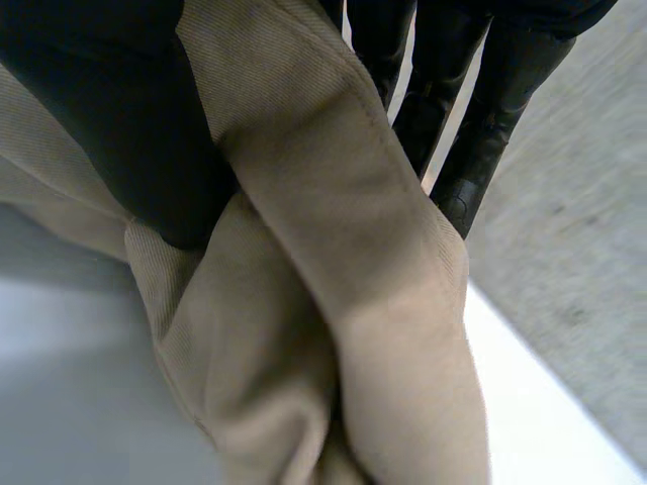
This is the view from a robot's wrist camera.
The depth of pixel <637, 368> is 46.9 cm.
From pixel <557, 161> to pixel <539, 294> it is 18.0 cm.
The real-world distance between pixel <643, 368> and pixel <510, 327> is approximately 14.7 cm.
